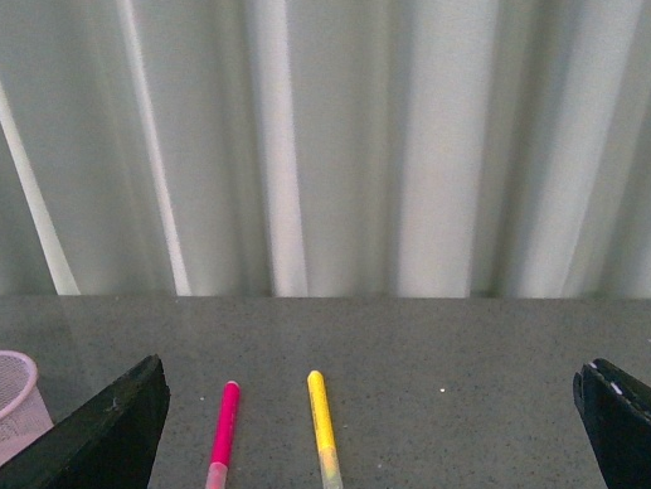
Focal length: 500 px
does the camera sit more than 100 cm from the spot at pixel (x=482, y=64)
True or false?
False
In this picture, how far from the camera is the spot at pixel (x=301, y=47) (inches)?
Roughly 19.4 in.
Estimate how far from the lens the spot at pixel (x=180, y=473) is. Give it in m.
Somewhere near 0.409 m.
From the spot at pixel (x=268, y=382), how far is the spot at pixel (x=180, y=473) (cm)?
roughly 12.6 cm
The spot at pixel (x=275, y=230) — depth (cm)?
The camera is 60.7 cm from the spot at pixel (x=275, y=230).
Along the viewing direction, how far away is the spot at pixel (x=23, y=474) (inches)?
2.6 in, roughly.
